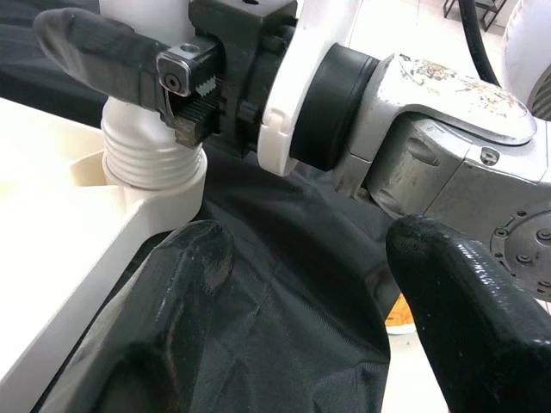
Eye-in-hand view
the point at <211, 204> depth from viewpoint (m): 0.223
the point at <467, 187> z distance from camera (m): 0.101
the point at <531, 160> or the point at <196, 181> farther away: point at <196, 181>
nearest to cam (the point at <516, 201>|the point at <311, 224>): point at <516, 201>
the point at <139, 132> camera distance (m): 0.146
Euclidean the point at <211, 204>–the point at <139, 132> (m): 0.084
